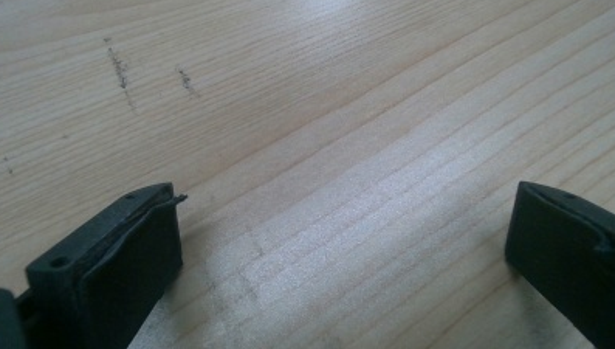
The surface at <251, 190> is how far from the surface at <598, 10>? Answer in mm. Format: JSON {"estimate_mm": 165}
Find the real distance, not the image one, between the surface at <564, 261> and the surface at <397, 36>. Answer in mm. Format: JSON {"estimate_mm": 102}
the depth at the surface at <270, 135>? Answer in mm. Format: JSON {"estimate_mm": 115}
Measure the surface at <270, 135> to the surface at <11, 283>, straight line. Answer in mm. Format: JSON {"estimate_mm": 85}
